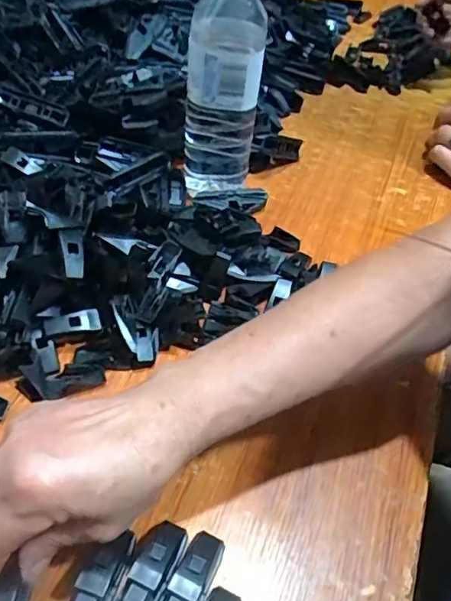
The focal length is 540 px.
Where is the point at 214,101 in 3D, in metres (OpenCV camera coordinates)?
(-0.009, -0.169, 0.467)

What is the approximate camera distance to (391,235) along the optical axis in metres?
0.53

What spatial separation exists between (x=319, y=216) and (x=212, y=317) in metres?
0.18

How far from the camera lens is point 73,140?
0.54m

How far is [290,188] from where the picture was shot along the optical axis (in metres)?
0.58

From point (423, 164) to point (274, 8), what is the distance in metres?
0.28

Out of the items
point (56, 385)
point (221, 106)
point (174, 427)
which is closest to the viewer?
point (174, 427)

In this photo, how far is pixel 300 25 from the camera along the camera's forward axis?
0.74 m

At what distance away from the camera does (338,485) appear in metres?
0.36

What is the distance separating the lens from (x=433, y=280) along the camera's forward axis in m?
0.31

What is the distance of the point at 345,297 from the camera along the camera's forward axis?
1.034ft

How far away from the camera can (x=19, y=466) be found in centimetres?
24.5

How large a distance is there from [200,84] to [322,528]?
35.4 cm

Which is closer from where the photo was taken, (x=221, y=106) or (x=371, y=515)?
(x=371, y=515)

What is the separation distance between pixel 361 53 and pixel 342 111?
154 millimetres

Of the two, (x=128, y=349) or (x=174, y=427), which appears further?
(x=128, y=349)

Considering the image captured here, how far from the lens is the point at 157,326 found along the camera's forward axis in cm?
41.9

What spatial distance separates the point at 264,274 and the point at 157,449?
225 millimetres

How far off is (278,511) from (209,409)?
0.11 m

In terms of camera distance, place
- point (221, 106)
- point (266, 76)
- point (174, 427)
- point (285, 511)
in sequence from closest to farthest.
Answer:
point (174, 427) → point (285, 511) → point (221, 106) → point (266, 76)

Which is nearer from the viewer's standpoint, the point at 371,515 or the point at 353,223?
the point at 371,515

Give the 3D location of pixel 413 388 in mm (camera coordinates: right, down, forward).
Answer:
(144, 67, 408)

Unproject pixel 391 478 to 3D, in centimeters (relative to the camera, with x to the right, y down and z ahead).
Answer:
(11.4, 12.2, 36.5)
